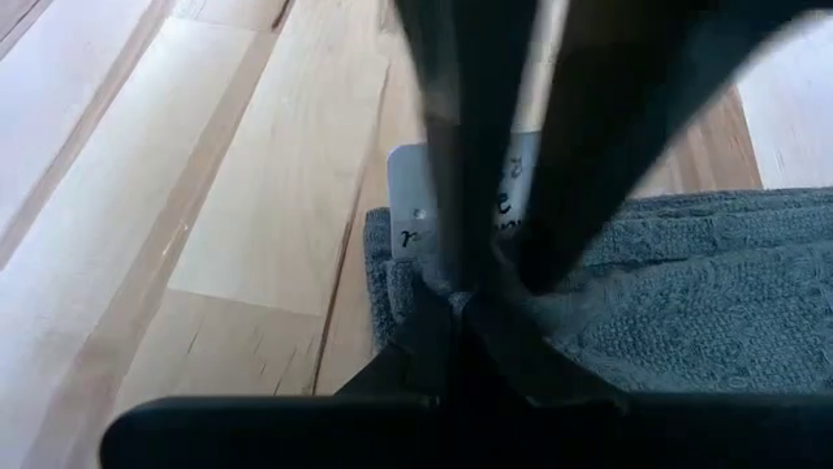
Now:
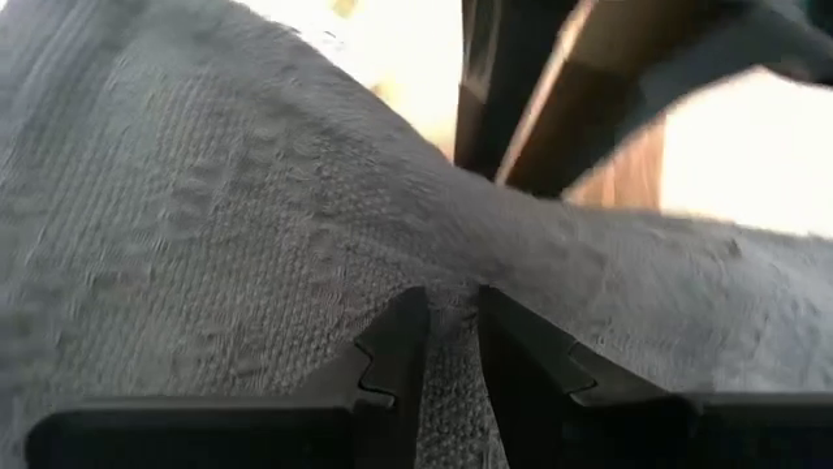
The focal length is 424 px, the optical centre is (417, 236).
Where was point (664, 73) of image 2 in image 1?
moved
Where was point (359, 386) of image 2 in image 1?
on the gripper
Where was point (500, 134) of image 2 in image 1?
moved
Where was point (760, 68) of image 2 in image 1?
moved
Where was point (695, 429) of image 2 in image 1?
on the gripper
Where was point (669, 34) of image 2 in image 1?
moved
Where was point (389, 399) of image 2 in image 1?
on the gripper
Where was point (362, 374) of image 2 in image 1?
on the gripper
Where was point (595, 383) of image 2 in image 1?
on the gripper
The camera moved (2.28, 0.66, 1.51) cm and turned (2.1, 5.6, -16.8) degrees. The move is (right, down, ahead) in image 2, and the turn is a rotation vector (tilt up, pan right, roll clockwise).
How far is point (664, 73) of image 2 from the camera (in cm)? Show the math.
Match in image 1: it moved, so can't triangulate
Depth by eye ≈ 10.3 cm
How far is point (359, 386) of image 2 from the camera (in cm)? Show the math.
Match in image 1: it moves with the camera, so can't triangulate
Depth by eye ≈ 5.9 cm
